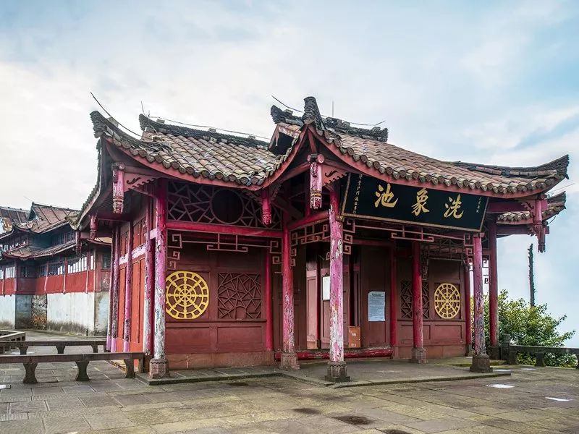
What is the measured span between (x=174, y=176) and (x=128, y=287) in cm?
453

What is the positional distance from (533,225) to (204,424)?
8.33 metres

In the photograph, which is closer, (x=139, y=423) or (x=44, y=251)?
(x=139, y=423)

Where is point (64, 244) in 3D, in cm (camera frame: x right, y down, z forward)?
(-1273, 154, 3020)

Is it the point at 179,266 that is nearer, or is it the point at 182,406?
the point at 182,406

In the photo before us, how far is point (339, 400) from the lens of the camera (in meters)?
7.88

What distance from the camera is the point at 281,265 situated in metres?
11.4

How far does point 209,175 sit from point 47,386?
4487mm

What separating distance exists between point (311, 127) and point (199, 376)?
15.9 feet

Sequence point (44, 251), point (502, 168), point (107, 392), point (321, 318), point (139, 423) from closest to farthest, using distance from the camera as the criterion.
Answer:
point (139, 423), point (107, 392), point (502, 168), point (321, 318), point (44, 251)

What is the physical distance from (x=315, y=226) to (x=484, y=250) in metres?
5.15

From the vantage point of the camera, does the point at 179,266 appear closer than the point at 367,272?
Yes

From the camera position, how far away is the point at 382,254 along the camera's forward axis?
13.3m

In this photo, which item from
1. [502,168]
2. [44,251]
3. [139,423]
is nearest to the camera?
[139,423]

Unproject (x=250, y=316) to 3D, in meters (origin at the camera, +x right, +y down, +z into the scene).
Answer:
(-0.84, 2.12, 11.36)

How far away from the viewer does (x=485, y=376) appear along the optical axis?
1046 centimetres

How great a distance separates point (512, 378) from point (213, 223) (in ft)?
21.6

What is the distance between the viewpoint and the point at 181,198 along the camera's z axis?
10344 mm

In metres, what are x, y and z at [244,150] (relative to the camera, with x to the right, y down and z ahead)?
(-1.10, -1.62, 12.93)

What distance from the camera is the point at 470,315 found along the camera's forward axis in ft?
49.4

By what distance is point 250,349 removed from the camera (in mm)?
11227

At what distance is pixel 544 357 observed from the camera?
547 inches

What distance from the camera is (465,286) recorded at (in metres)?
14.3
